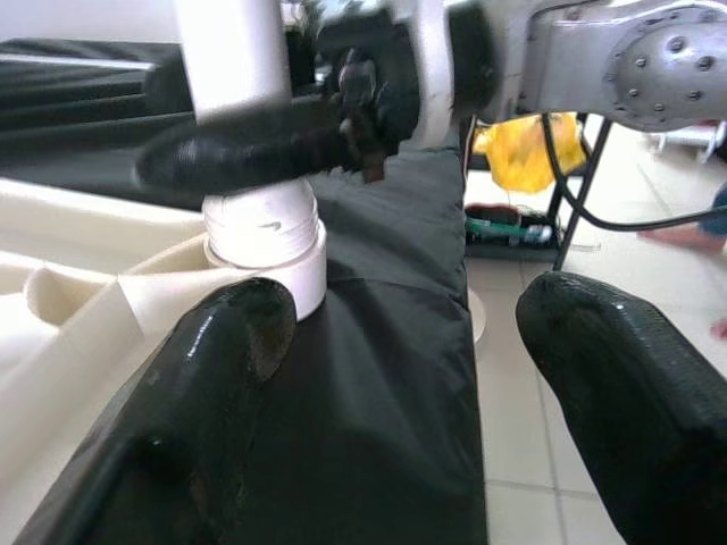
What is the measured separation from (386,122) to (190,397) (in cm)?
11.3

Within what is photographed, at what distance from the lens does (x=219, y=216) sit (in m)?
0.192

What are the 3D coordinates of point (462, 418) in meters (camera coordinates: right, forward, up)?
(0.040, 0.196, -0.062)

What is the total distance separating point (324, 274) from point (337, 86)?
10.4cm

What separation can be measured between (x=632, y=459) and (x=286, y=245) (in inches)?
6.31

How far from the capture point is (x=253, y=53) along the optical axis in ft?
0.499

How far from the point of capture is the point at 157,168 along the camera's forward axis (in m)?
0.147

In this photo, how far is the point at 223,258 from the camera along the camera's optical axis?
20.7cm

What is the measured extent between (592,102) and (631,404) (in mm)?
155

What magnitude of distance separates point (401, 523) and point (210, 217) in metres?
0.141

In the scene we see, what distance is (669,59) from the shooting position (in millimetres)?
167

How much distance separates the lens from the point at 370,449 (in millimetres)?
183

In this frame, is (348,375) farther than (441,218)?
No

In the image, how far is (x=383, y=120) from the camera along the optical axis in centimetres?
14.8

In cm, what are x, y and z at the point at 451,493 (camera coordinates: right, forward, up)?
(3.1, 17.3, -8.3)

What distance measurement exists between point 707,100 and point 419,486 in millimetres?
178

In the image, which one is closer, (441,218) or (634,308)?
(634,308)

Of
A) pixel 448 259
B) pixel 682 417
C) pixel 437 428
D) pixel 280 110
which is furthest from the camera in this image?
pixel 448 259

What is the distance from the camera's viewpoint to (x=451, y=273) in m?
0.266

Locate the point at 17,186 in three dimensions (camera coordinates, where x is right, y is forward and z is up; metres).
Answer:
(-0.199, 0.263, 0.048)

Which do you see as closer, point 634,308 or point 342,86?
point 634,308

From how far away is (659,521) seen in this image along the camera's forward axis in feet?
0.206

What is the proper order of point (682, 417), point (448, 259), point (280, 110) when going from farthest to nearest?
point (448, 259) → point (280, 110) → point (682, 417)
